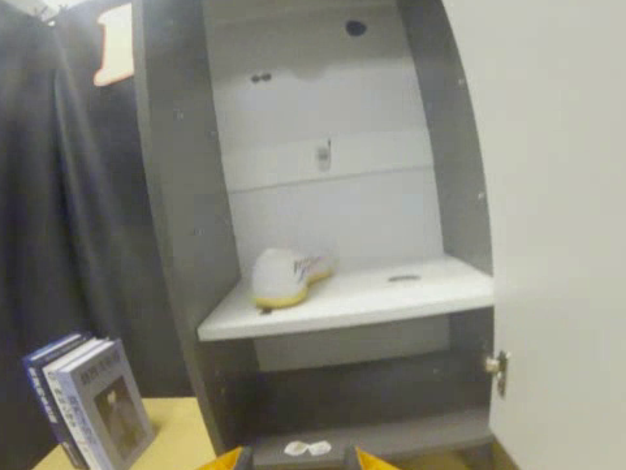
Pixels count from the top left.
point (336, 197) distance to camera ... 249 mm
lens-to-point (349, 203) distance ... 249 mm
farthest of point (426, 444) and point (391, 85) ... point (391, 85)
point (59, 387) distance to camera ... 190 mm
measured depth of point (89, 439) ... 193 mm
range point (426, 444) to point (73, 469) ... 221 mm
